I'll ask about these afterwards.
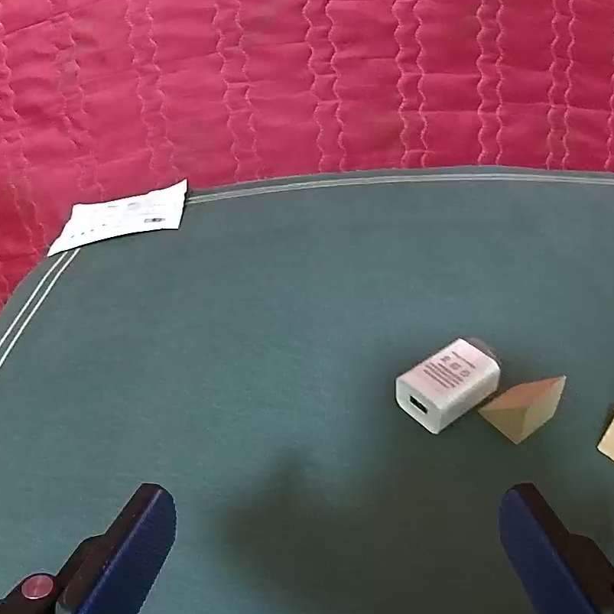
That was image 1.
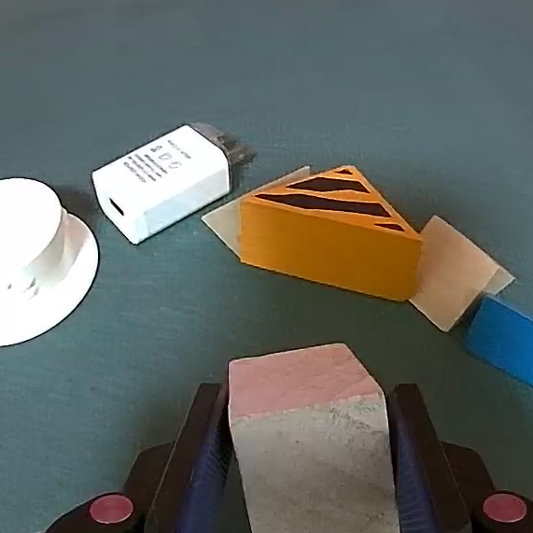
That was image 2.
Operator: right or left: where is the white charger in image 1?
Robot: right
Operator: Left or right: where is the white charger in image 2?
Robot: left
